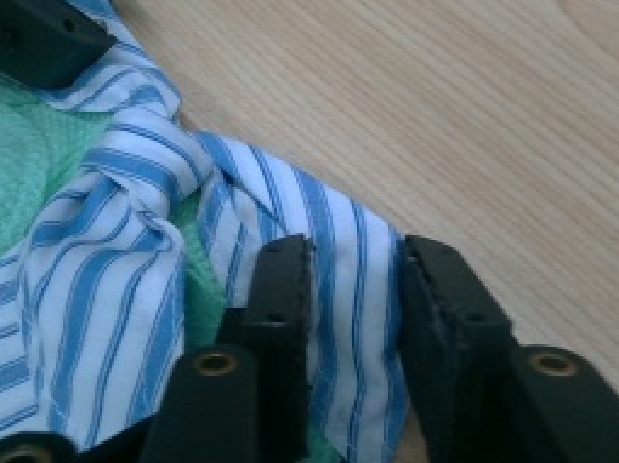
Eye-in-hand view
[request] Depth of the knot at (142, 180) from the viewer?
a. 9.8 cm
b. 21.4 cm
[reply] a.
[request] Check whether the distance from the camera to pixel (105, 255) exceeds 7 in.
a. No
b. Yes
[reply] a.
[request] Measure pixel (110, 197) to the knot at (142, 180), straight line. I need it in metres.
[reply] 0.008 m
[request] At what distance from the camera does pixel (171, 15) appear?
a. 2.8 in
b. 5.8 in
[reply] b.
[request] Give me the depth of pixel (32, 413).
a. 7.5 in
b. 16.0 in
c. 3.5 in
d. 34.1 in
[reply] c.
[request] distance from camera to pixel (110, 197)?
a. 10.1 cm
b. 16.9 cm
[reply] a.
